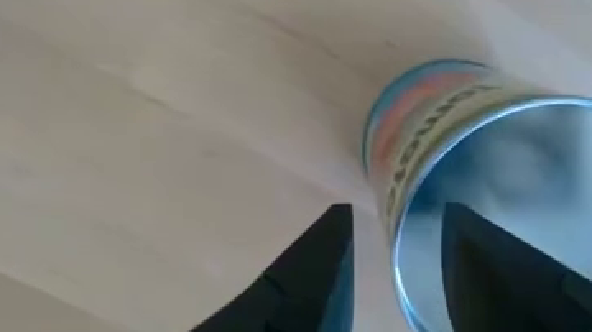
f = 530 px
Distance from camera to the spot at (305, 96): does it exceed 100 mm? True or false?
=> true
Distance from camera to the spot at (311, 206): does it exceed 400 mm? True or false?
=> false
Distance from camera to the spot at (250, 295): does it exceed 120 mm? True or false?
=> false
Distance from camera to the spot at (142, 309): does it exceed 96 mm? True or false?
=> true
Distance from camera to the spot at (15, 329): does it exceed 400 mm? True or false?
=> false
